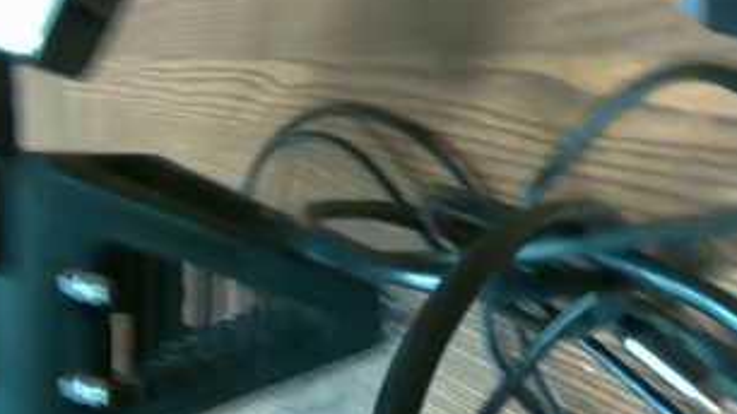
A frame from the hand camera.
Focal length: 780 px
0.7 m — is the point at (x=434, y=155) closer than that to the camera?
A. No B. Yes
Answer: B
How far away from the viewer does the point at (x=1, y=46) sit?
A. 0.106 m B. 0.172 m
Answer: B
Estimate the true distance between the point at (x=162, y=239) and the point at (x=1, y=46).
A. 0.083 m B. 0.058 m
Answer: B
